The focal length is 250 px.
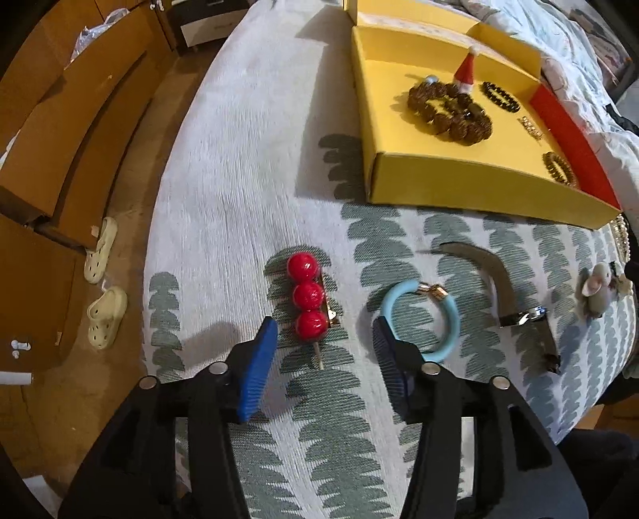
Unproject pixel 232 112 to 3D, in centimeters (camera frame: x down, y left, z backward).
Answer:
(-15.7, 9.4, -21.8)

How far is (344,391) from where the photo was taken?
0.14 metres

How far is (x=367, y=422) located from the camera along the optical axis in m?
0.13

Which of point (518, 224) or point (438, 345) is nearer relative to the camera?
point (438, 345)

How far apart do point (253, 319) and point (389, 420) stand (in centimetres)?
11.5

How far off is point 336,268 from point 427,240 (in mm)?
75

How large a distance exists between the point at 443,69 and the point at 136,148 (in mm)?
1086

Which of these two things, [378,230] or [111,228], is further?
[111,228]

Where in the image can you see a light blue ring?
(419,315)

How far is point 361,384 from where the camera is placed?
0.14 metres

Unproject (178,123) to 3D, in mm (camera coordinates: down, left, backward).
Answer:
(-555, 581, -772)

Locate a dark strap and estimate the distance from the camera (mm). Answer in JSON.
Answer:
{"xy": [507, 288], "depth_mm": 154}

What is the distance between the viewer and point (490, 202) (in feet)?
0.53

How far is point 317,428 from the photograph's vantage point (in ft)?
0.43

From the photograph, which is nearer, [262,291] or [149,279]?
[262,291]

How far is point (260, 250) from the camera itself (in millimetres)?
171

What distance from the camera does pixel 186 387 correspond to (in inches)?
2.58

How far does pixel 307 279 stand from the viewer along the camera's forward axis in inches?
5.84

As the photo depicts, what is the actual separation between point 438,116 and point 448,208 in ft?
0.30
